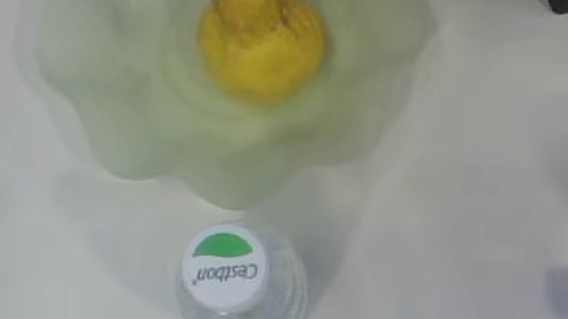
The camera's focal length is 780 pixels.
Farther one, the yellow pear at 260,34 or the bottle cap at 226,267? yellow pear
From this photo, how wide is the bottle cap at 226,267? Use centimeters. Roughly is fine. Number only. 3
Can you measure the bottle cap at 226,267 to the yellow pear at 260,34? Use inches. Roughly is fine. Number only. 7
